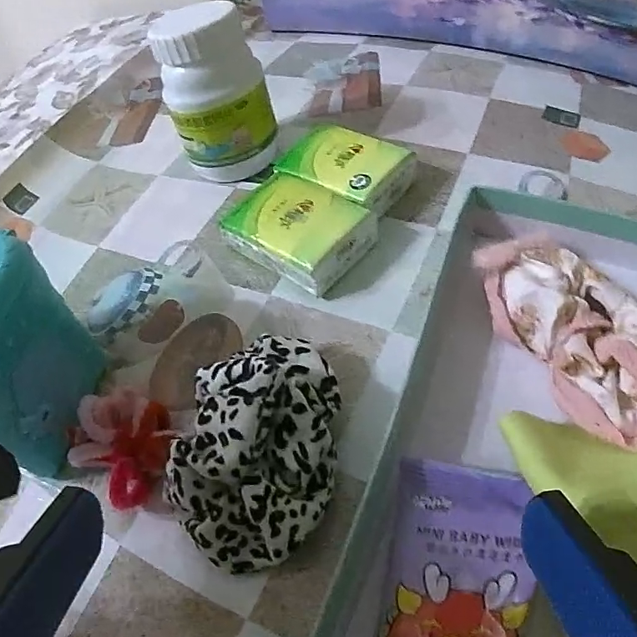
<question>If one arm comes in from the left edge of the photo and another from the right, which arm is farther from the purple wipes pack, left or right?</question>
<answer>left</answer>
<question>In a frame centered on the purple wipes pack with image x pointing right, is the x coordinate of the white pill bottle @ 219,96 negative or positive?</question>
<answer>negative</answer>
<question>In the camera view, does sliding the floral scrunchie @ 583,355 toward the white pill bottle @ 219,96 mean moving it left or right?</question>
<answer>left</answer>
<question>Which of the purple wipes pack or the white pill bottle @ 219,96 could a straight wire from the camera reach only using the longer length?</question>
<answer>the white pill bottle</answer>
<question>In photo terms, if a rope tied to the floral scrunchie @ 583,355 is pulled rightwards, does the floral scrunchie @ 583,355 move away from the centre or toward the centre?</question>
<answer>away from the centre</answer>
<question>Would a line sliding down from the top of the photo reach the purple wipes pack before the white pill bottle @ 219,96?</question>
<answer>no</answer>
